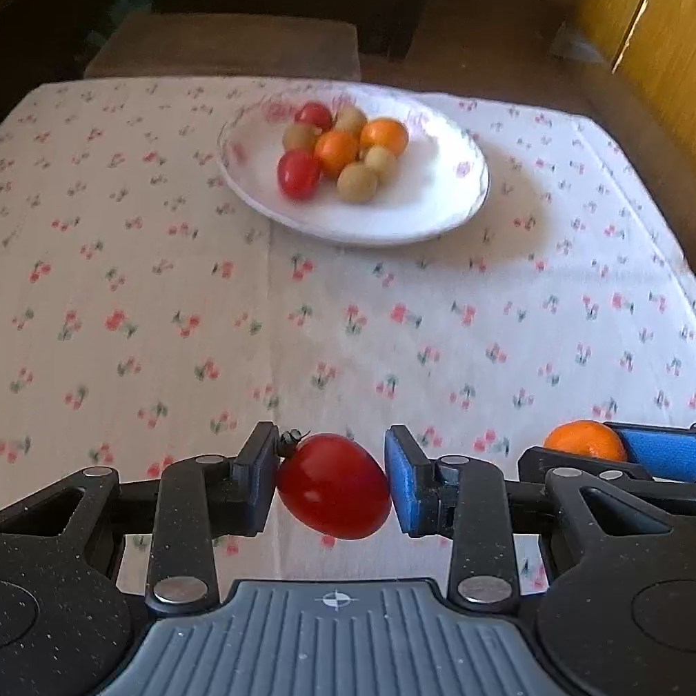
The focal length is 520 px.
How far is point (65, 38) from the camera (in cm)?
55.2
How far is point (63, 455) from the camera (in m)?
0.220
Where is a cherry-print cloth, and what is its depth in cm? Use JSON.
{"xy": [90, 301], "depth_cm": 27.3}
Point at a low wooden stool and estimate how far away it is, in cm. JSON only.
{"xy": [151, 43], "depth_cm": 47.4}
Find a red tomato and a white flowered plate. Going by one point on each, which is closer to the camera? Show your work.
Red tomato: at (331, 485), depth ≈ 13.3 cm
White flowered plate: at (442, 186), depth ≈ 36.1 cm
Depths: 13.3 < 36.1
Answer: red tomato
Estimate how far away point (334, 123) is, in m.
0.376
